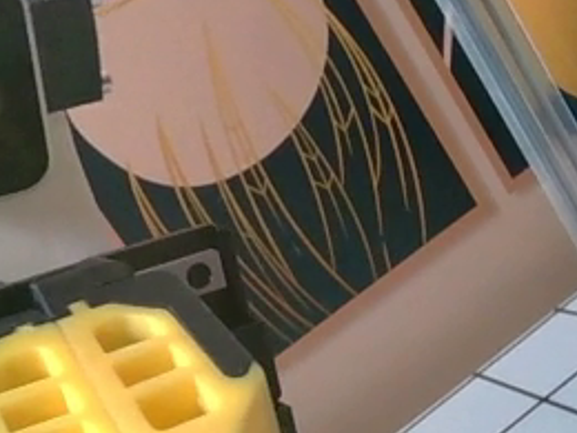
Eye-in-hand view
Does point (x=462, y=141) lie beyond 66 in of the camera? Write 1 for yes and 0 for no.
=> 0
What is the depth value of point (x=520, y=34) in inches? A rough figure will do.
=> 34
Determine whether point (x=227, y=63) is positioned at a distance of less than 20 in from the camera. Write 1 for yes and 0 for no.
=> 0
What's the distance to point (x=371, y=180) from the camera position in inches? A rough figure will do.
=> 34
How far off is point (x=527, y=340) from whoever took this picture in inches? A rough figure will do.
=> 33
